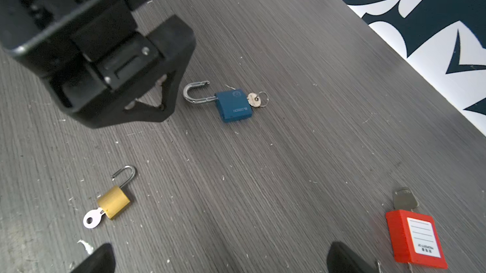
Would pushing the blue padlock at pixel (232, 105) away from the brass padlock at pixel (114, 200) send it rightward in this image?
yes
One person says the blue padlock at pixel (232, 105) is left of the brass padlock at pixel (114, 200) in the camera view; another says right. Which word did the mistaken person use: right or left?
left
Taking the top-left corner as the origin, which would have the minimum y pixel coordinate, the blue padlock at pixel (232, 105) or the brass padlock at pixel (114, 200)?
the blue padlock
